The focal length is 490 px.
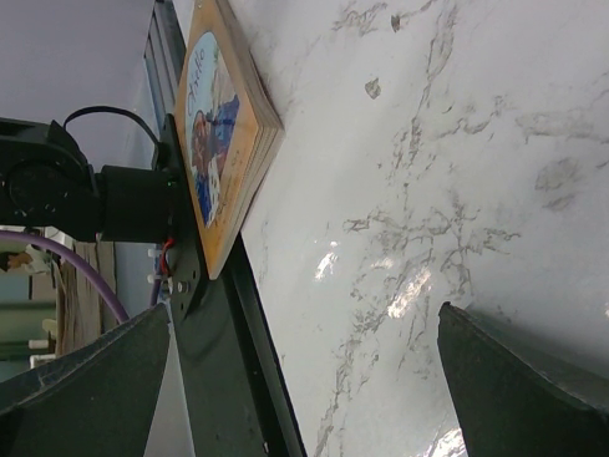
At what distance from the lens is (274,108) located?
277 mm

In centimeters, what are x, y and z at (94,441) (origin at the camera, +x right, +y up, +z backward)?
(-4.3, -4.3, -9.6)

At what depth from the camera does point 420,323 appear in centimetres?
16.3

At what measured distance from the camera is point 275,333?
25.9 cm

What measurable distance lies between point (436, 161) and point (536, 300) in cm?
5.7

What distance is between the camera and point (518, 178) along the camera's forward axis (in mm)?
133

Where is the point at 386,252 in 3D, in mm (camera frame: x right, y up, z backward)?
(31, -9, -181)

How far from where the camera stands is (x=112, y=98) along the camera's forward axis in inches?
26.88

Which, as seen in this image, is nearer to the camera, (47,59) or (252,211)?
(252,211)

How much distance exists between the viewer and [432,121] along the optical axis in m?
0.164

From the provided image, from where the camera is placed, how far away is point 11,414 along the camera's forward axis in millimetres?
72

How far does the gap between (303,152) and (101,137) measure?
22.25 inches

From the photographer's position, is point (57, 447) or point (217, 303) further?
point (217, 303)

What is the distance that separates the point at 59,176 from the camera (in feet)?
1.124

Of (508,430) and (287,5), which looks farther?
(287,5)

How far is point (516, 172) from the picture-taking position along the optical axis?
0.439 ft

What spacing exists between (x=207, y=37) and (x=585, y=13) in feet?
0.970

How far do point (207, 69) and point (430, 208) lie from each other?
0.843 feet

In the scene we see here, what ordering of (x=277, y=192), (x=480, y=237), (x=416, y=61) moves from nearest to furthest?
(x=480, y=237) < (x=416, y=61) < (x=277, y=192)

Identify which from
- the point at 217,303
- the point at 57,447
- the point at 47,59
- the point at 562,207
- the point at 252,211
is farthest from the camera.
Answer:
the point at 47,59

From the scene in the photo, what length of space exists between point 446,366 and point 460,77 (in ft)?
0.296

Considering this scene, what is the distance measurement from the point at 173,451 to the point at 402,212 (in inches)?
13.73

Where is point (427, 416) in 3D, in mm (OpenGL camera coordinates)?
(41, -62, -156)
